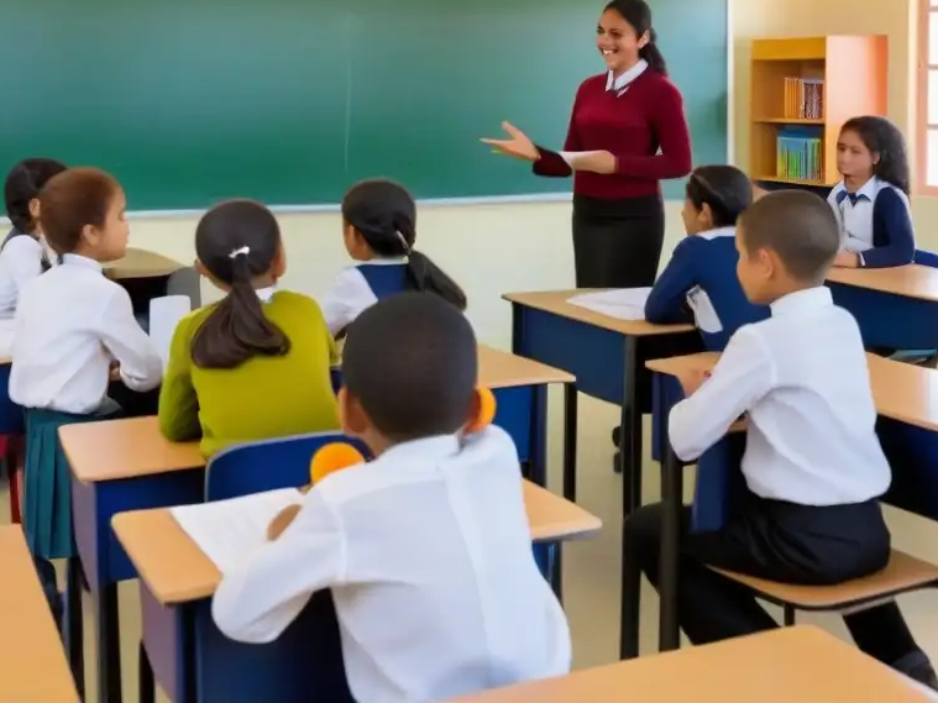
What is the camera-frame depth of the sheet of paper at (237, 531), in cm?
187.8
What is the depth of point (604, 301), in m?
3.896
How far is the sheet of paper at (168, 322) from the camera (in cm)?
302.5
